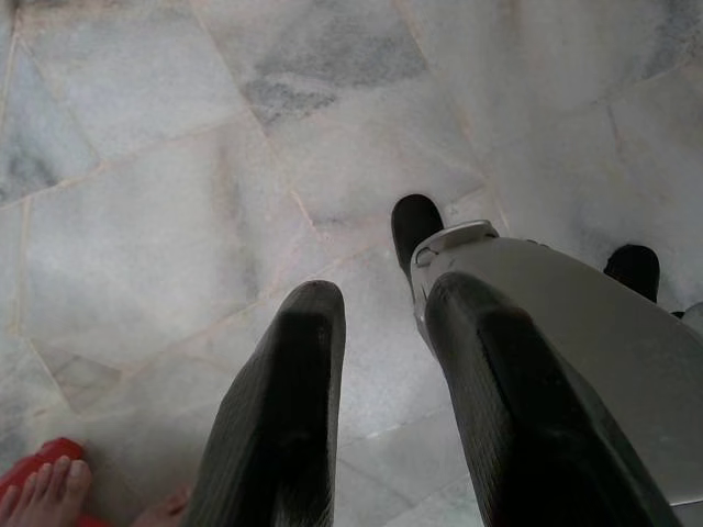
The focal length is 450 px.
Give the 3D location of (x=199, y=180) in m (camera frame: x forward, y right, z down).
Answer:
(0.654, -0.229, -0.120)

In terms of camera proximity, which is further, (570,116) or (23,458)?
(23,458)

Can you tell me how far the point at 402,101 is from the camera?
0.632 metres

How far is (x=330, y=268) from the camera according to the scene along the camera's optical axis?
656 mm

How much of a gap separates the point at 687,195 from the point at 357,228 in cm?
47.0

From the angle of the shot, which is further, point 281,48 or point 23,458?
point 23,458

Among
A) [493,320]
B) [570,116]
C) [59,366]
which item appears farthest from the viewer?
[59,366]

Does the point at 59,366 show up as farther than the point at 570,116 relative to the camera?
Yes

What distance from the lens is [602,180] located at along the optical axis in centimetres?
63.1

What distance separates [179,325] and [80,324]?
15.6 centimetres

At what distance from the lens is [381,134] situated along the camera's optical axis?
637 mm

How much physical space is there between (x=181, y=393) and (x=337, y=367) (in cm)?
68.5

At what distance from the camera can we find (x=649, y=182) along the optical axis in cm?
62.9

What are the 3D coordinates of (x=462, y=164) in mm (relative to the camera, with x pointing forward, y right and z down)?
(636, 154, -140)

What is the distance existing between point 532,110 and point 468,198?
151 mm

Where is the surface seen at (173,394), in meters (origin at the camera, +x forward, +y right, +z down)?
(0.684, -0.281, 0.205)

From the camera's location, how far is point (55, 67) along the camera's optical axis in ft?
2.140

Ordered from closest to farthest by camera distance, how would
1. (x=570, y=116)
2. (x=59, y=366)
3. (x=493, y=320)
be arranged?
1. (x=493, y=320)
2. (x=570, y=116)
3. (x=59, y=366)

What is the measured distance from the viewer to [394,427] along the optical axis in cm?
67.6

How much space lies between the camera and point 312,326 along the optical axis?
0.071m

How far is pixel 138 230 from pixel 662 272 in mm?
773

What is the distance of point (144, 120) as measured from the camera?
2.136 ft

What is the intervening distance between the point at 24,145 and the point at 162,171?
0.214 metres
